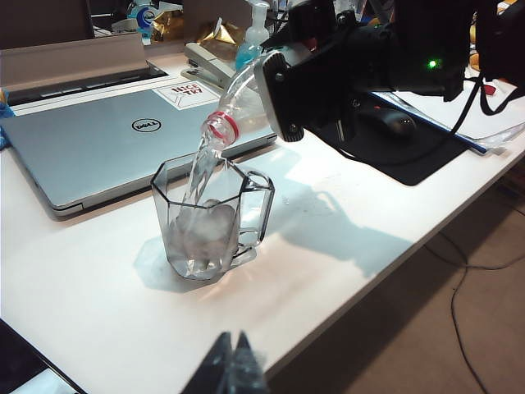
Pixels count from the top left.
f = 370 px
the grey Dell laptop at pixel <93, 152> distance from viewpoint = 47.2 cm.
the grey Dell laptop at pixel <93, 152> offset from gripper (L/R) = Left 21.6 cm.
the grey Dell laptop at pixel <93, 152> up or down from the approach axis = Down.
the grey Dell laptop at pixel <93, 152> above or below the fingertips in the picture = Above.
